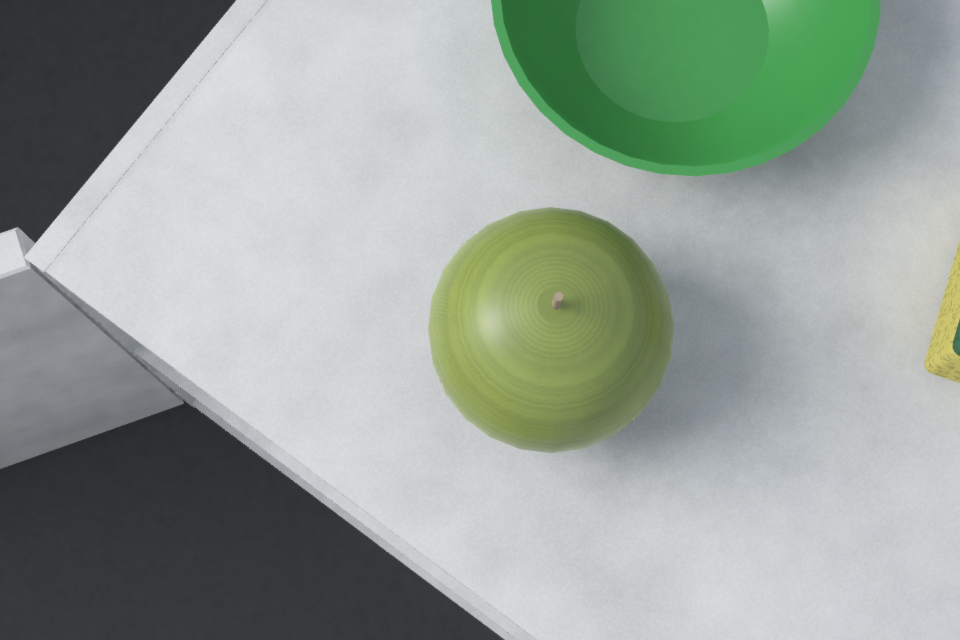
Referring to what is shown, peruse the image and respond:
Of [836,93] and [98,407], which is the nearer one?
[836,93]

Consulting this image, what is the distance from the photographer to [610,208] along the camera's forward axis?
0.491 meters

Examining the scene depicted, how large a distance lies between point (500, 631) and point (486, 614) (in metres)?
0.131

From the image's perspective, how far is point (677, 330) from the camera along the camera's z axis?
48.3 cm

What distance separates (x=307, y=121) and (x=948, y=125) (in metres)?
0.203

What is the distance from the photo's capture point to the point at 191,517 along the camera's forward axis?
738mm

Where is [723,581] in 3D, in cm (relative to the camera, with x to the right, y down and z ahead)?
(7.2, 7.8, 46.7)

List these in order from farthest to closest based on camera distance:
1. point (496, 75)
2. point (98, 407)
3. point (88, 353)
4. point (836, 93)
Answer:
point (98, 407) > point (88, 353) > point (496, 75) > point (836, 93)

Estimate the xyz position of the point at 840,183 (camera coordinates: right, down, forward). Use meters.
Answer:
(0.113, -0.043, 0.493)

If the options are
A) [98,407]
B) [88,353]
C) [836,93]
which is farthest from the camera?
[98,407]

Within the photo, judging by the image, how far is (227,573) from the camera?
73.3 centimetres

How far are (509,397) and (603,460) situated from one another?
63mm

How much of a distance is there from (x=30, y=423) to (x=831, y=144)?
36.8cm

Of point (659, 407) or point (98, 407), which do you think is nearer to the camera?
point (659, 407)

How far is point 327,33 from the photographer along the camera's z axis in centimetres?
50.3

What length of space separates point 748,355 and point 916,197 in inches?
2.92

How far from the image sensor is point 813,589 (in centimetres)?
46.7

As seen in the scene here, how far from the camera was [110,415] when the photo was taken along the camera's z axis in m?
0.716

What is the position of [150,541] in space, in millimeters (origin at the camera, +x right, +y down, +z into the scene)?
(-154, 104, 736)

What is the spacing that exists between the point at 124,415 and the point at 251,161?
0.267 metres

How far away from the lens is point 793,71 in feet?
1.605

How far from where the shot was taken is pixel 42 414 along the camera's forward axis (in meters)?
0.669
